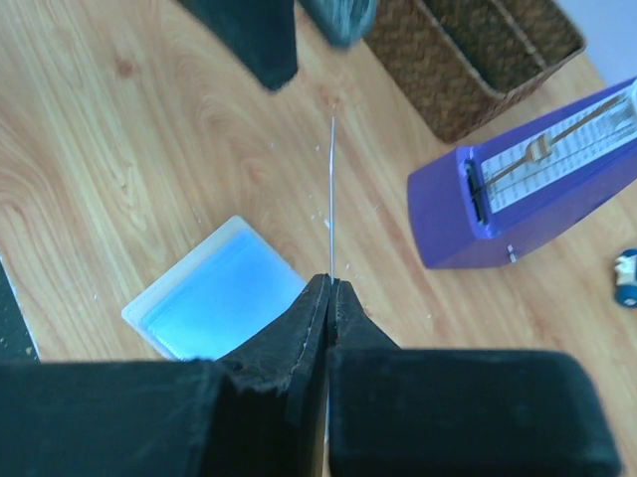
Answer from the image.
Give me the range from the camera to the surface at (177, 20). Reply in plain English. The depth of the surface at (177, 20) is 37 cm.
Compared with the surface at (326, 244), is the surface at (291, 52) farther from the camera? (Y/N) N
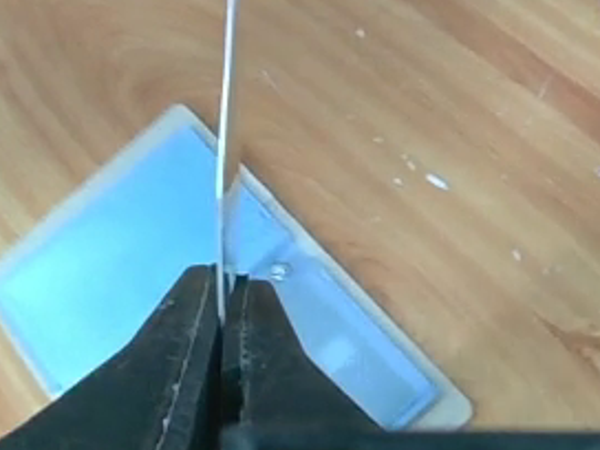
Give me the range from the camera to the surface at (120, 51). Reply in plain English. The depth of the surface at (120, 51) is 38 cm.
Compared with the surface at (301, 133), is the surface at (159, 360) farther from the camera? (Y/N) N
